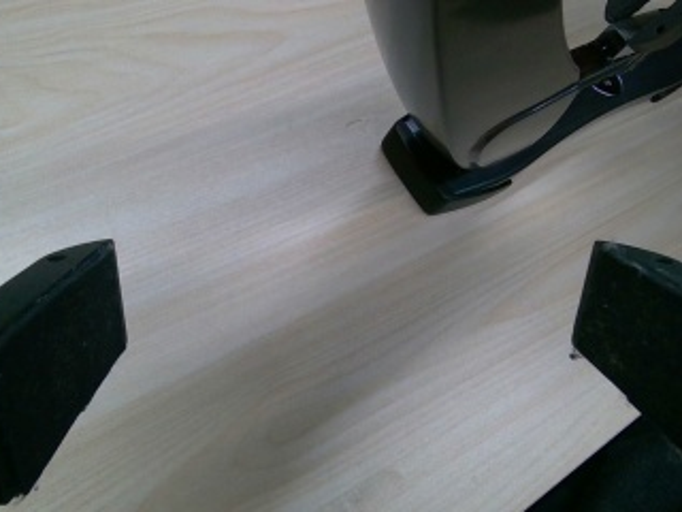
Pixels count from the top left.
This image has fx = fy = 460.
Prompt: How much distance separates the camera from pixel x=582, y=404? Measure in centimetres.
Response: 20 centimetres

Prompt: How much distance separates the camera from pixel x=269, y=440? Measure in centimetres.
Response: 16 centimetres

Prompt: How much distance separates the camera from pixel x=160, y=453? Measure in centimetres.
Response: 15 centimetres

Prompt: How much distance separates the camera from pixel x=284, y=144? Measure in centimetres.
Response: 21 centimetres

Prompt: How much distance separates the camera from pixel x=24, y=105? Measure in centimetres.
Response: 18 centimetres

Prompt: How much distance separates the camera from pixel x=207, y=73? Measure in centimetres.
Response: 21 centimetres

